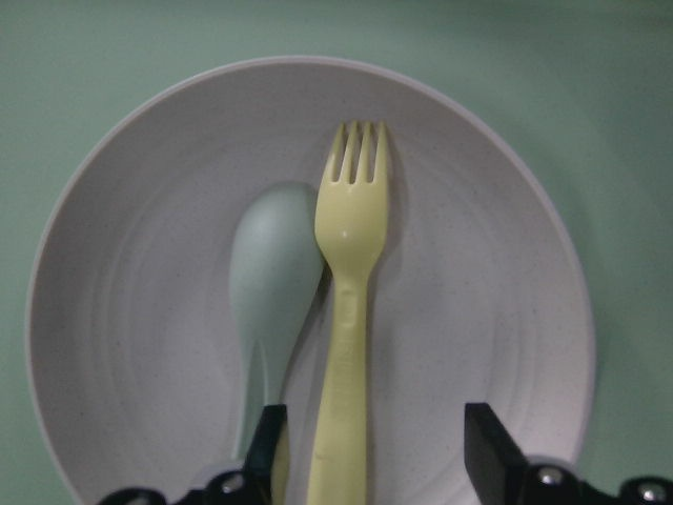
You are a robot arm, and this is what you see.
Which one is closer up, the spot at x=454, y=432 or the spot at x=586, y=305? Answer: the spot at x=586, y=305
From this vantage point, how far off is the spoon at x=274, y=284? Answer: 17.4 cm
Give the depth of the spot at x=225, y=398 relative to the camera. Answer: 19.0 cm
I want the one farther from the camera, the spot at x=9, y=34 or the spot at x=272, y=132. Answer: the spot at x=9, y=34
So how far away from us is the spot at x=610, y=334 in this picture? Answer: 17.3 cm
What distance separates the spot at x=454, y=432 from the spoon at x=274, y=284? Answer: 8.4 cm
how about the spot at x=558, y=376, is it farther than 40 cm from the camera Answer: no
